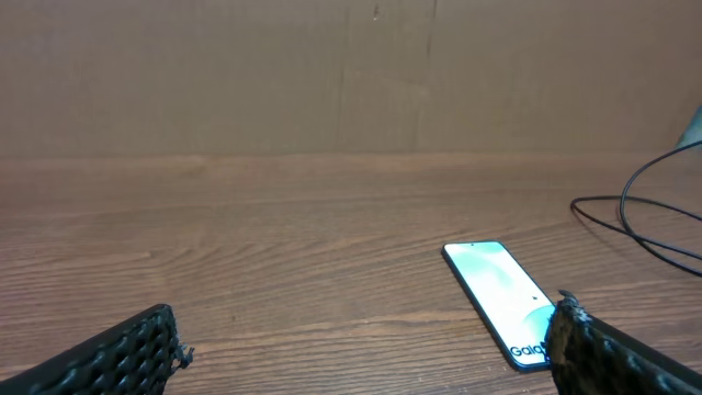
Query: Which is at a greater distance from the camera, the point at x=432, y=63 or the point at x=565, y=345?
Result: point at x=432, y=63
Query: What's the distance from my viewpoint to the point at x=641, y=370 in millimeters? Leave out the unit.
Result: 61
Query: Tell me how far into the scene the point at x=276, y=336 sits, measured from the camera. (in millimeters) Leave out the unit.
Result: 290
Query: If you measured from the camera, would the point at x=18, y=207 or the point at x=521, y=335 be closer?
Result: point at x=521, y=335
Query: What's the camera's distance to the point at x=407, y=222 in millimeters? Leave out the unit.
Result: 457
